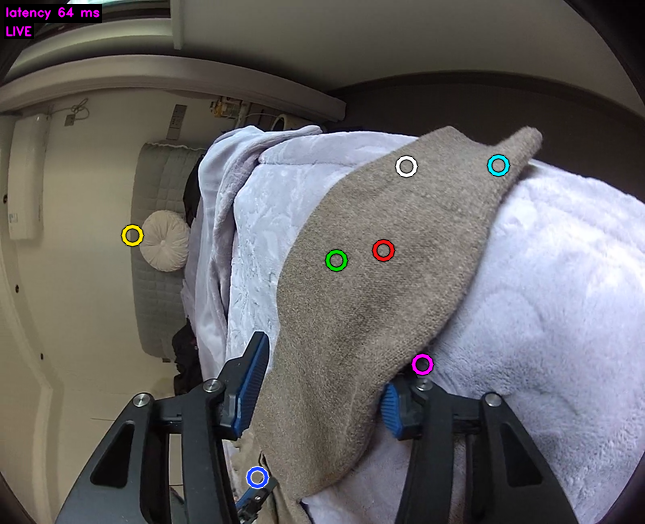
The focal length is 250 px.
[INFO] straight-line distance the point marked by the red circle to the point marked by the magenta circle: 2.1 in
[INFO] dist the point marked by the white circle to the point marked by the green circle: 2.4 in
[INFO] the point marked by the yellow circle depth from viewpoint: 50.3 in
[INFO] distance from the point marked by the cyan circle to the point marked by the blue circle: 19.2 in
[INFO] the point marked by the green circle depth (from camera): 5.1 in
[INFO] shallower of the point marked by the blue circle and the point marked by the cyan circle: The point marked by the cyan circle
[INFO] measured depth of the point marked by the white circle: 4.4 in
